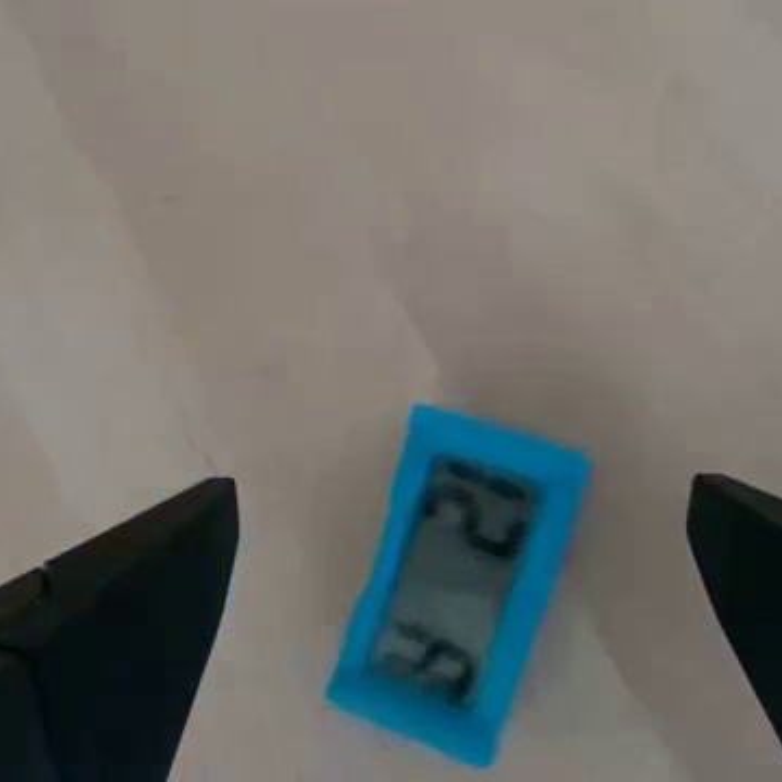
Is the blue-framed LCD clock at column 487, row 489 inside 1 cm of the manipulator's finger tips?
no
